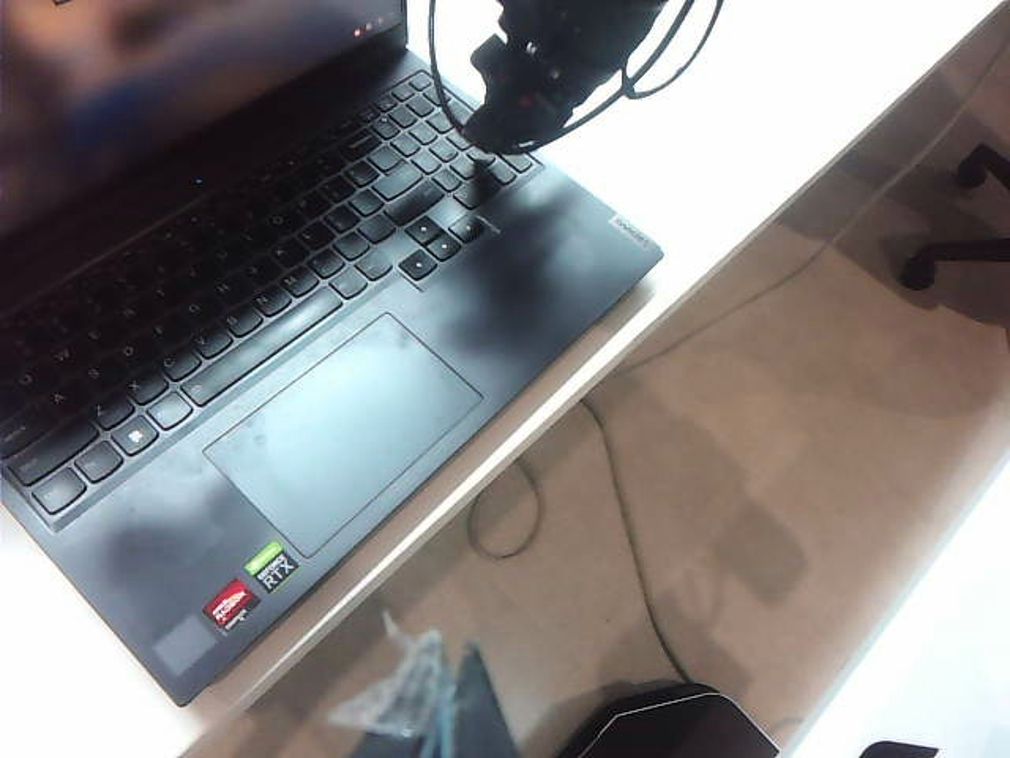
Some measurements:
1. How wide is the touchpad located at column 340, row 427, so I know how far to open the claw?
approximately 7.3 cm
2. The touchpad located at column 340, row 427, length end to end?
approximately 11.8 cm
